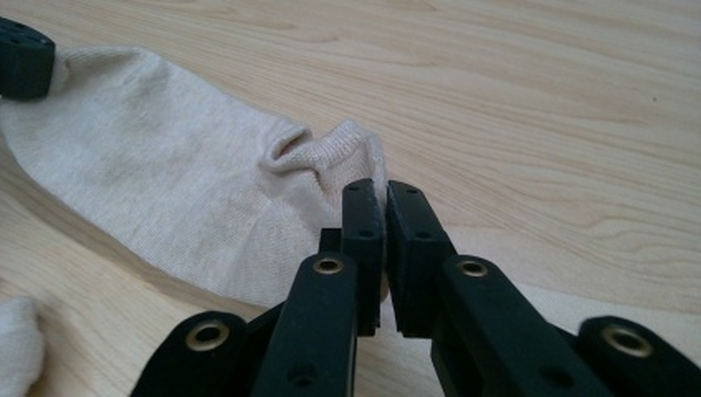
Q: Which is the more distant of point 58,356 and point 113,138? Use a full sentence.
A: Of point 58,356 and point 113,138, the one farther from the camera is point 113,138.
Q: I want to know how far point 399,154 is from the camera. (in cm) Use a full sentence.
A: Relative to the camera, point 399,154 sits at a depth of 17.3 cm.
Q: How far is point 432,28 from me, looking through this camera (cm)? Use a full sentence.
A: The camera depth at point 432,28 is 23.7 cm.
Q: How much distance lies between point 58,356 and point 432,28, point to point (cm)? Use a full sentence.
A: As the crow flies, point 58,356 to point 432,28 is 25.4 cm.
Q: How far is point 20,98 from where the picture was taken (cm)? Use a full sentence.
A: The range from the camera to point 20,98 is 13.8 cm.
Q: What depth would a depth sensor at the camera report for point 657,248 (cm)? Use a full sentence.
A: Point 657,248 sits 14.4 cm from the camera.
